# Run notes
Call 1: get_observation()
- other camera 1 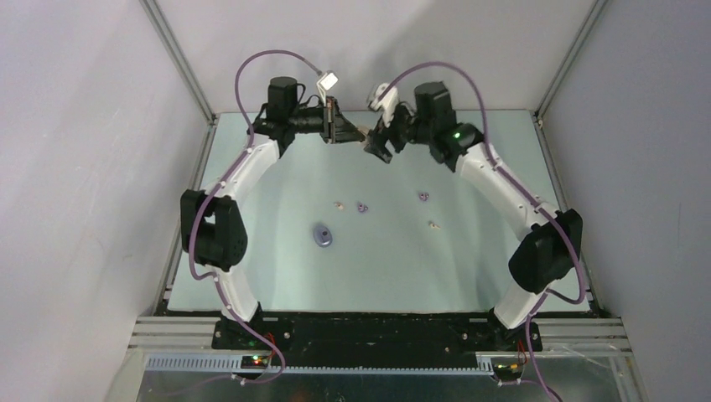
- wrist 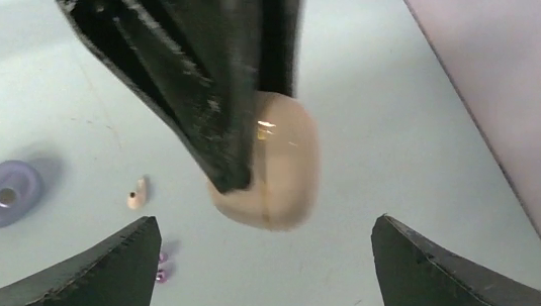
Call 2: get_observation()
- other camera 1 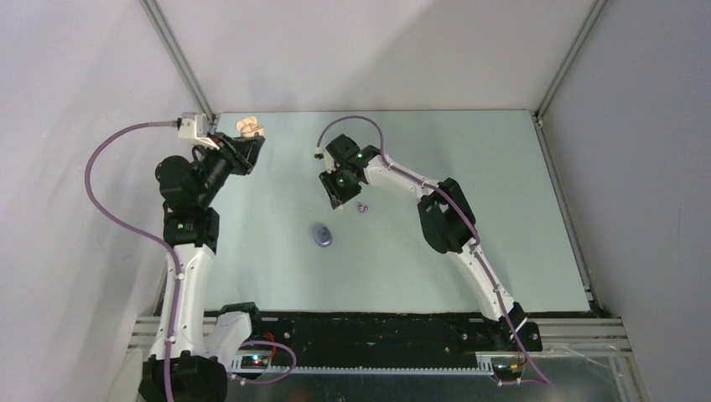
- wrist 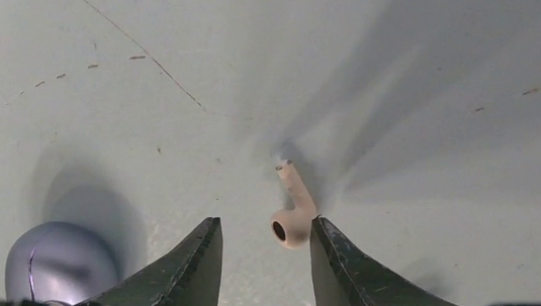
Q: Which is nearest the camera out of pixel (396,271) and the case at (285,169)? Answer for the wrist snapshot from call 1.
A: pixel (396,271)
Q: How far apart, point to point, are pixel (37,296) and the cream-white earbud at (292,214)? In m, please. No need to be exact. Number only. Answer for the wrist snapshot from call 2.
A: 0.11
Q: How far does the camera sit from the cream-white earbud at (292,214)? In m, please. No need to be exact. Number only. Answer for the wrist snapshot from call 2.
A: 0.16
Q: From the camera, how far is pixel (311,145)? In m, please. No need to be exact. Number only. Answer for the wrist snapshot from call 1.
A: 0.16
